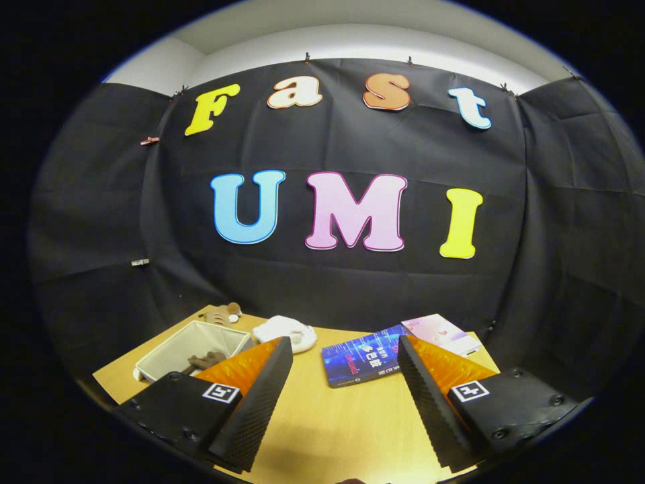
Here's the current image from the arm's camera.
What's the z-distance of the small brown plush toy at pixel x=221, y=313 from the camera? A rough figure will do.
75 cm
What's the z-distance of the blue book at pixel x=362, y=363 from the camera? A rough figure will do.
48 cm
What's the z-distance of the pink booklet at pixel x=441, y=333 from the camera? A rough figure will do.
54 cm
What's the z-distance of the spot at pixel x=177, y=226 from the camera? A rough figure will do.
91 cm
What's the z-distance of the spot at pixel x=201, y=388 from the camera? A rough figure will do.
6 cm
